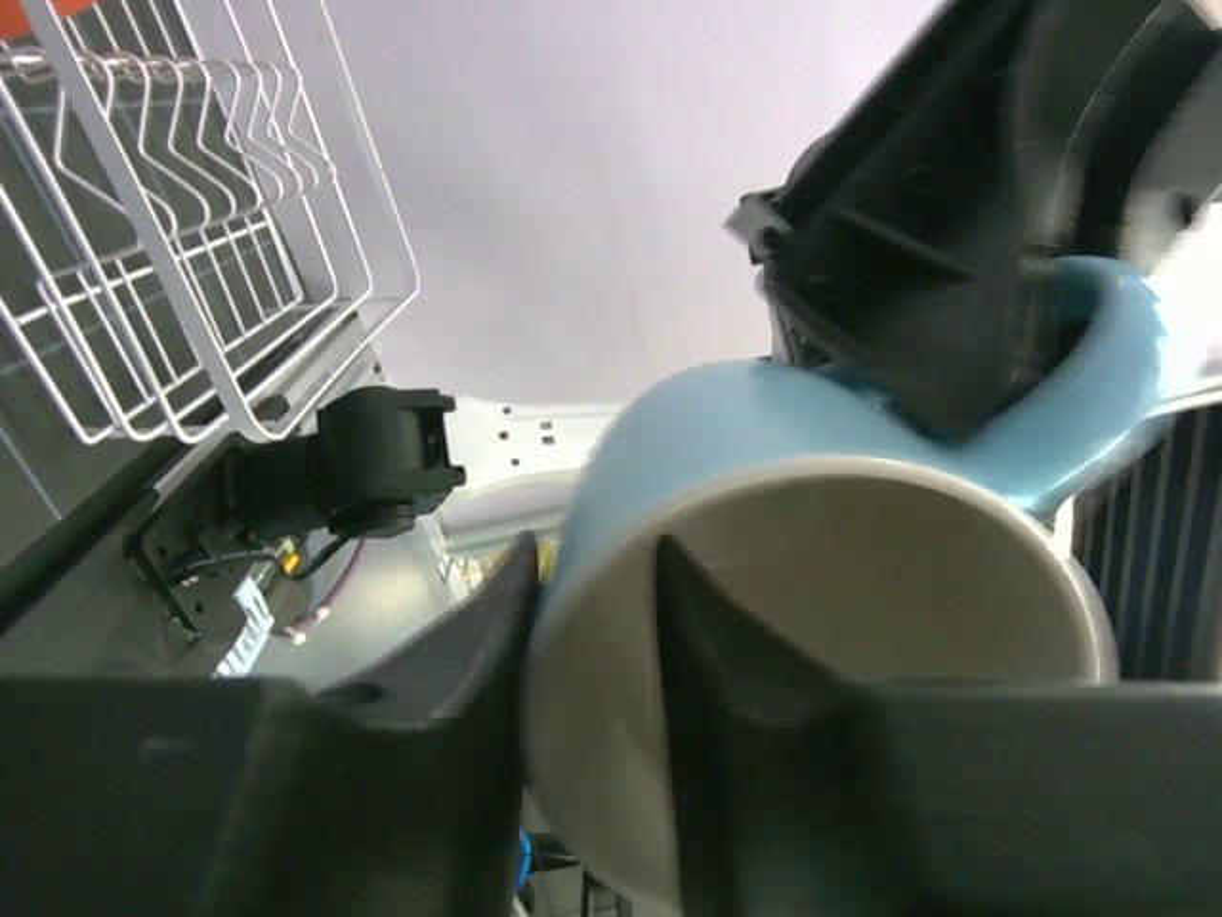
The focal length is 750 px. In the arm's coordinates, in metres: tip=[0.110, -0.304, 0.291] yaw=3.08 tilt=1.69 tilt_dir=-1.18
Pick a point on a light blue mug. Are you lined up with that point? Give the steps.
Light blue mug: pixel (888, 549)
Going straight down, the gripper lands at: (596, 554)
Offset right in the picture ≈ 0.013 m
Offset up in the picture ≈ -0.001 m
Picture right, in the arm's axes = (cos(yaw), sin(yaw)) = (cos(3.08), sin(3.08)) = (-0.998, 0.062)
Picture up, in the arm's axes = (-sin(yaw), cos(yaw)) = (-0.062, -0.998)
Move = offset right × picture right + offset up × picture up = 0.013 × (-0.998, 0.062) + (-0.001) × (-0.062, -0.998) = (-0.013, 0.002) m
Target = tip + move = (0.110, -0.304) + (-0.013, 0.002) = (0.097, -0.302) m
Length of the move = √((-0.013)² + 0.002²) = 0.013 m
Lined up (within 0.02 m)? 0.013 < 0.02, so yes
